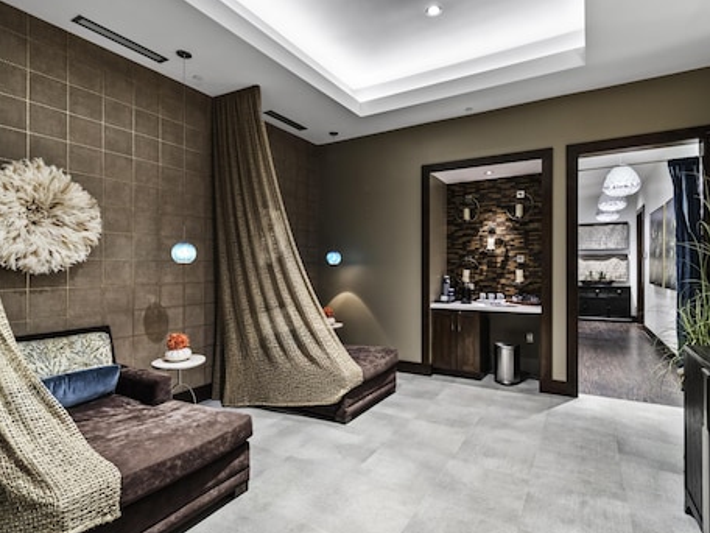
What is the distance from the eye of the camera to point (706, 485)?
1948 mm

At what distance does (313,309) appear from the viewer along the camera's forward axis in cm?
372

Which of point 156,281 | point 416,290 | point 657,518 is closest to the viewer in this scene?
point 657,518

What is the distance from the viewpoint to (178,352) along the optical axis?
3187 mm

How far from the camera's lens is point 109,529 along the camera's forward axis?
1.66 m

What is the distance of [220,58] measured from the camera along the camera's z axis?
341 cm

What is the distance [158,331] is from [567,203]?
4184mm

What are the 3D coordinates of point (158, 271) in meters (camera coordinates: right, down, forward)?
(-1.79, 0.05, 3.61)

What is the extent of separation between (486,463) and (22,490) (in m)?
2.56

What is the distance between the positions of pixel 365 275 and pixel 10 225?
3793 millimetres

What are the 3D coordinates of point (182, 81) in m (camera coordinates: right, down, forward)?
(-1.63, -1.73, 3.82)

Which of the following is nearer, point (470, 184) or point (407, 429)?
point (407, 429)

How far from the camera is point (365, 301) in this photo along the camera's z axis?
5.48 meters

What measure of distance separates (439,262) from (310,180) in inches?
83.2

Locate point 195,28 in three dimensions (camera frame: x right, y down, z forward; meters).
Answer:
(-1.18, -1.74, 3.00)

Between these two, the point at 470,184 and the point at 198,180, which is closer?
the point at 198,180

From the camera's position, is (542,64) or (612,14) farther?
(542,64)

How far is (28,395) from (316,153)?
4.78 m

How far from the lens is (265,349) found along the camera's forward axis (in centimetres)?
377

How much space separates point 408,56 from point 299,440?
377 cm

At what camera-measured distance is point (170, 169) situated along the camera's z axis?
12.3 ft

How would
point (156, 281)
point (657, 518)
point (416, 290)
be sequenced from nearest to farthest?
point (657, 518) < point (156, 281) < point (416, 290)

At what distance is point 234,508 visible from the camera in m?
2.21
